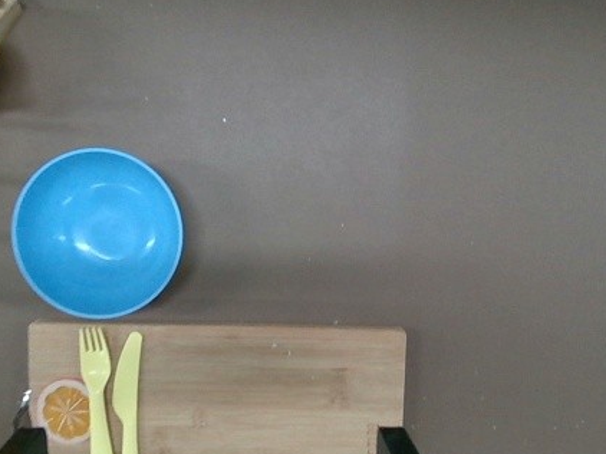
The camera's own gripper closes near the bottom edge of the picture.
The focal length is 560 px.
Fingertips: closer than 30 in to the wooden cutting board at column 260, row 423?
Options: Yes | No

Yes

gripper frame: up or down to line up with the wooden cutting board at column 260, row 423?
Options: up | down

down

